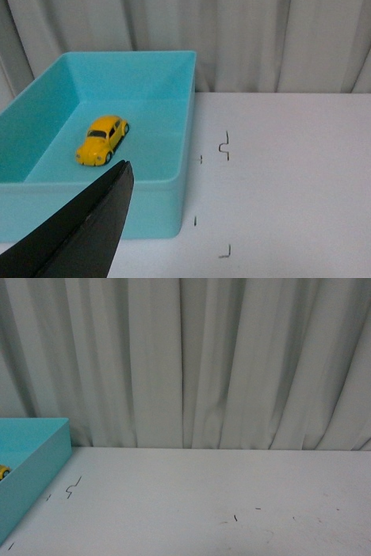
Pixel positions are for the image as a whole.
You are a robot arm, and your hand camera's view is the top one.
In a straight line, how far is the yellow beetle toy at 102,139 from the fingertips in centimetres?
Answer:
39.2 cm
